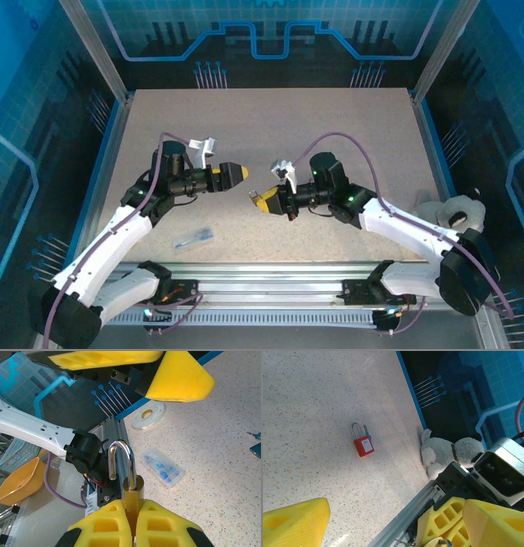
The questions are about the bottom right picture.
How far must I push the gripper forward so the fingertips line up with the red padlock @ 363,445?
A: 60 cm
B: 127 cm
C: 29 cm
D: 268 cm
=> C
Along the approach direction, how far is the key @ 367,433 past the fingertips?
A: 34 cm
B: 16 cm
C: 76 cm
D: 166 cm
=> A
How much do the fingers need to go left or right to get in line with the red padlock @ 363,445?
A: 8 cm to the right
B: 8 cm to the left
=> B
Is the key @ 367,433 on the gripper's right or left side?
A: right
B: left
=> B
